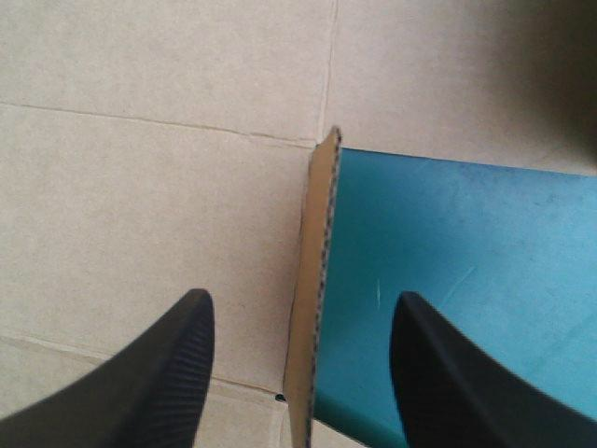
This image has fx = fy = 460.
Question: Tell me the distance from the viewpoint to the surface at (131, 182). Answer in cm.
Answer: Estimated at 19.5 centimeters.

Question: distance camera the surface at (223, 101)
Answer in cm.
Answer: 18.4 centimeters, roughly.

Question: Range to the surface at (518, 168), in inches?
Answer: 6.5 inches from the camera.

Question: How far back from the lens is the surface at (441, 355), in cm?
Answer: 8.8 centimeters or so.

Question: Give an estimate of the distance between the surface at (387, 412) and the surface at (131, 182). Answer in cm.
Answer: Roughly 14.1 centimeters.

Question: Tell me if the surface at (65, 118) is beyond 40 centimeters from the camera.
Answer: no

